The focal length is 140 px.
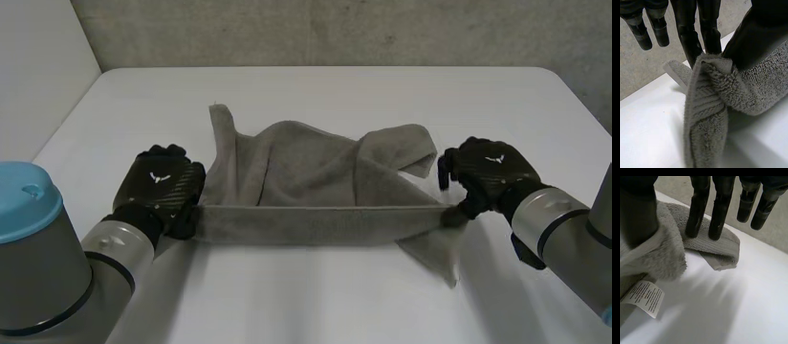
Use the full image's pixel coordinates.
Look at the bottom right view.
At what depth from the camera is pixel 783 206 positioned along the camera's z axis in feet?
1.812

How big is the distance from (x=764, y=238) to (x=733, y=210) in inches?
7.76

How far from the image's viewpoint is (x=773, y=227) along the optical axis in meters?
0.594

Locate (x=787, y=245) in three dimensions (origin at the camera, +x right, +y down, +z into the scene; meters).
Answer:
(0.356, -0.062, 0.590)

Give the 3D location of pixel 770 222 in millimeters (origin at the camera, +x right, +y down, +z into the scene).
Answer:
(284, -162, 593)

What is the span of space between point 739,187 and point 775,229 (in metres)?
0.241

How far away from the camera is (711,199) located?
67.9 cm

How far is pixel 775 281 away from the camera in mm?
379

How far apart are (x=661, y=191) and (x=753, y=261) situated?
0.684m

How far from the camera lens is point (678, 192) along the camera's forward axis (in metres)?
0.754

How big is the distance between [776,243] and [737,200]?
0.856 feet

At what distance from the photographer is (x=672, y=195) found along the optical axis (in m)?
0.777

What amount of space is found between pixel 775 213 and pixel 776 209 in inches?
0.67

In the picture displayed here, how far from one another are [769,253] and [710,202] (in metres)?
0.375

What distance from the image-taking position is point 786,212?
1.816 feet

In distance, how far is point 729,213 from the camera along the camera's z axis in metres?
0.662

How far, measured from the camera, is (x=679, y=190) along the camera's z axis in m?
0.747

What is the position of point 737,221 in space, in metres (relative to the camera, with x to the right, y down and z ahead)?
(0.157, -0.185, 0.657)
